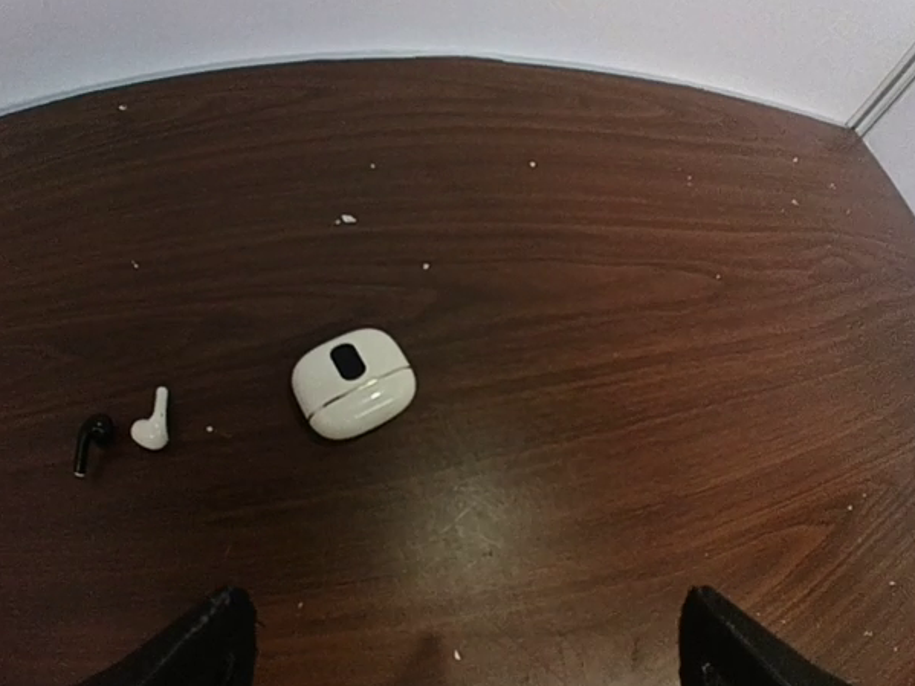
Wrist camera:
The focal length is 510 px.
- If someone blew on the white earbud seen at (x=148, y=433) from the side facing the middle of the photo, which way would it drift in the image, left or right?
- Left
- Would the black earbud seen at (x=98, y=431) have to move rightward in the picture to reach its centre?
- Yes
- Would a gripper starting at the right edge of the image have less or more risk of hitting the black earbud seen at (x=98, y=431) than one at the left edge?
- Less
